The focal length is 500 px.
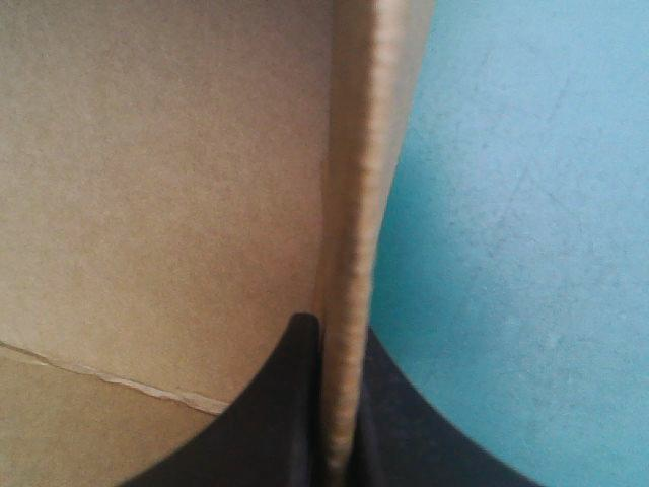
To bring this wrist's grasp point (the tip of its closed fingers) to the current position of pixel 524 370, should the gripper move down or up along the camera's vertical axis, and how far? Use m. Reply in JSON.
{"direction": "down", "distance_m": 0.048}

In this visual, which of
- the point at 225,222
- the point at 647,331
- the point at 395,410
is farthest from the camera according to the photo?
the point at 647,331

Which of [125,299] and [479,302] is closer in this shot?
[125,299]

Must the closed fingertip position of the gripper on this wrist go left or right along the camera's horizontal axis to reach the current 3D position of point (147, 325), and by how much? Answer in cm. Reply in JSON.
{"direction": "left", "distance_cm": 7.1}

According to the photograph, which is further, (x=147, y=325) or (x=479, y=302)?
(x=479, y=302)

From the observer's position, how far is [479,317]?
27.5cm

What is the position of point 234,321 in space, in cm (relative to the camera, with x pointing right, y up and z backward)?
(-3.4, -3.9, -19.3)

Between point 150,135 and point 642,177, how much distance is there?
24.5 centimetres

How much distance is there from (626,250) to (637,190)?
32mm

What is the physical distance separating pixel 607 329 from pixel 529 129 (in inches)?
4.45

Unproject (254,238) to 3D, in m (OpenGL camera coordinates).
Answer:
(-0.026, -0.007, -0.184)

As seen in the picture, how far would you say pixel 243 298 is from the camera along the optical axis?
190 millimetres

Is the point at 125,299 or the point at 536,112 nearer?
the point at 125,299

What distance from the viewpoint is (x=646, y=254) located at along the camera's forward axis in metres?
0.263

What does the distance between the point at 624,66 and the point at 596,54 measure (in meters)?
0.015

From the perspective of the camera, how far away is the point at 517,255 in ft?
0.900

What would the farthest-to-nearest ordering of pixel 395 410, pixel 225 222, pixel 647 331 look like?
pixel 647 331, pixel 225 222, pixel 395 410

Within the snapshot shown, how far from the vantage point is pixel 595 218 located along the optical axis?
26.9cm

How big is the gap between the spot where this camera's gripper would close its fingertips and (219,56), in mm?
108

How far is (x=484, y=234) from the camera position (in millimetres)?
279

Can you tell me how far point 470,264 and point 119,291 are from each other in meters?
0.181

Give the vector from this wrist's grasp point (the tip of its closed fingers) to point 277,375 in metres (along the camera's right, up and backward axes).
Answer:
(-0.010, 0.004, 0.033)

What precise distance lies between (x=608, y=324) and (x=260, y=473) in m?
0.256

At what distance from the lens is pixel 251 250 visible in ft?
0.608

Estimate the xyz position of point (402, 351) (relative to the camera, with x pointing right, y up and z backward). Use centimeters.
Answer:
(4.4, -7.4, -28.2)

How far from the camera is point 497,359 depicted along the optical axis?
27.1 centimetres

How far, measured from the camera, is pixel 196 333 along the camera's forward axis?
7.74 inches
